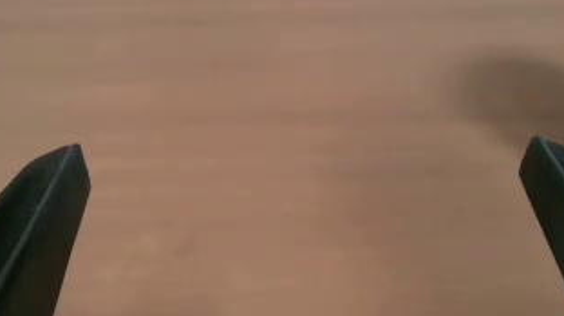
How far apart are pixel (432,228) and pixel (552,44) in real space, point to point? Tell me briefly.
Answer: Around 35.6 cm.
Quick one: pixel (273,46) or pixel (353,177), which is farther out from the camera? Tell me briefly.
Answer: Pixel (273,46), it's more distant.
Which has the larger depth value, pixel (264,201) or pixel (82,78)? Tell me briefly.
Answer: Pixel (82,78) is deeper.
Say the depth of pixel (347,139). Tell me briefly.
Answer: Roughly 53.9 cm.
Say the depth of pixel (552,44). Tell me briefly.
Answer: Roughly 68.6 cm from the viewpoint.
